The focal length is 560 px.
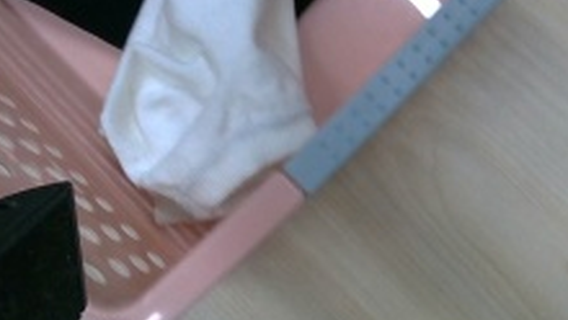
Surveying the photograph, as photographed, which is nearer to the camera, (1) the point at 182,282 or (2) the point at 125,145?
(1) the point at 182,282

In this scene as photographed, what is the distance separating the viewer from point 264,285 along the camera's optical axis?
0.747ft

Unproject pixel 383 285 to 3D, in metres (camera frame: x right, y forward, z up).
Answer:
(0.040, 0.221, -0.050)

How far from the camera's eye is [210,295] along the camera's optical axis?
0.755 feet

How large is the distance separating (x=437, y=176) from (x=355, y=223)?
0.038m

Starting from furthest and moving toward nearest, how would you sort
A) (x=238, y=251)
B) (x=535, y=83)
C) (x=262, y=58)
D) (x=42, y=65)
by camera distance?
1. (x=42, y=65)
2. (x=535, y=83)
3. (x=262, y=58)
4. (x=238, y=251)

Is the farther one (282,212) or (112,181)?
(112,181)

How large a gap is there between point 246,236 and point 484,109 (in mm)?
126

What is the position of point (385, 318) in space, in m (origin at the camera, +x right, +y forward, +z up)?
(0.040, 0.220, -0.063)

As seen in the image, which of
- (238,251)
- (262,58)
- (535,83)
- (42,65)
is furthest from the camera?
(42,65)

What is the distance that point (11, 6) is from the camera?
254mm

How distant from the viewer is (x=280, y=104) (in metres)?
0.199

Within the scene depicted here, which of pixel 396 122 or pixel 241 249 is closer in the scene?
pixel 241 249

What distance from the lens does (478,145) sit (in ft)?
0.733

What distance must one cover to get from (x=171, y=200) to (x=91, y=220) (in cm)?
3.2

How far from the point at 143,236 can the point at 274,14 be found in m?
0.099

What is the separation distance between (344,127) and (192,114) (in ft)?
0.245

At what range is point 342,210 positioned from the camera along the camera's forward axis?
0.746ft

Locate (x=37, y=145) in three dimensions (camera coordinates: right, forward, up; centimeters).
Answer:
(-9.1, 21.2, 0.5)

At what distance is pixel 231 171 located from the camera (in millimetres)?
194

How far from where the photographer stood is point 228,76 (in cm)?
19.9

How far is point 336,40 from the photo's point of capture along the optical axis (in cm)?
23.4

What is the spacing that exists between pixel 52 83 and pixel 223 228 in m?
0.139
